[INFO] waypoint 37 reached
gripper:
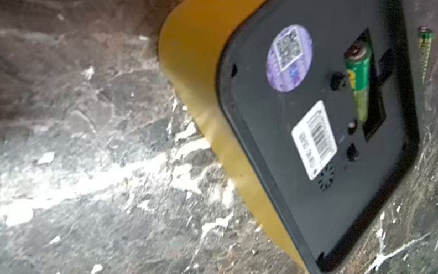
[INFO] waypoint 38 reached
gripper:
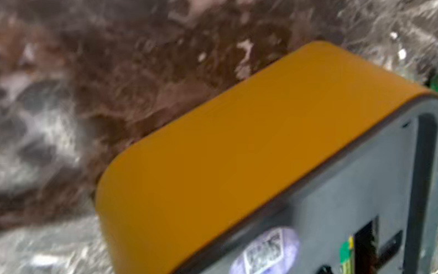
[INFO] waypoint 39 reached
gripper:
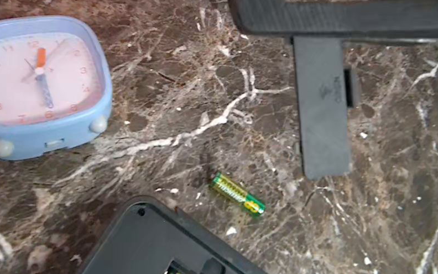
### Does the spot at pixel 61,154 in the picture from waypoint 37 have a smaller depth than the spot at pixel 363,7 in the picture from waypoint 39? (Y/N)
N

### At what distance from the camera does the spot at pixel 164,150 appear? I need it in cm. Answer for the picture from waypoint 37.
16.0 centimeters

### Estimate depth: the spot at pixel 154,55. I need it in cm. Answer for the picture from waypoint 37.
14.1 centimeters

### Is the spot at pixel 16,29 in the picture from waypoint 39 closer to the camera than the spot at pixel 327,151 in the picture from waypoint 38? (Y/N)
N

